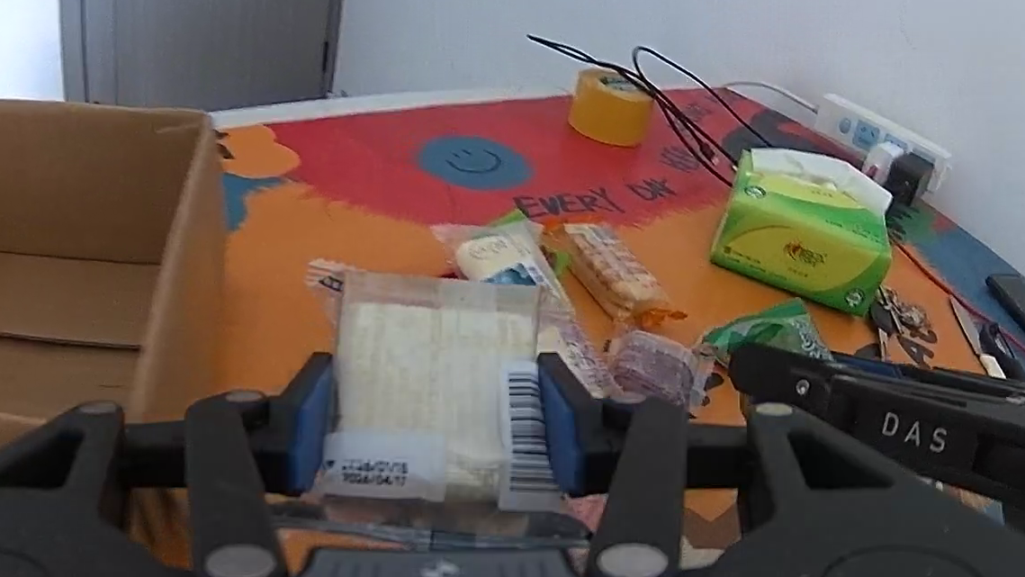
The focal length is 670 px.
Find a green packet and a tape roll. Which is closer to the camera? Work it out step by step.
Green packet: at (786, 327), depth ≈ 22.9 cm
Tape roll: at (612, 111), depth ≈ 62.0 cm
Depths: 22.9 < 62.0
Answer: green packet
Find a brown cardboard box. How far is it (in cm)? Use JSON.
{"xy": [31, 261], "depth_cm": 33.9}
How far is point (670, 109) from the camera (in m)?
0.610
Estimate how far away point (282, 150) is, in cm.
52.1
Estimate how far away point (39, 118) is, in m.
0.306
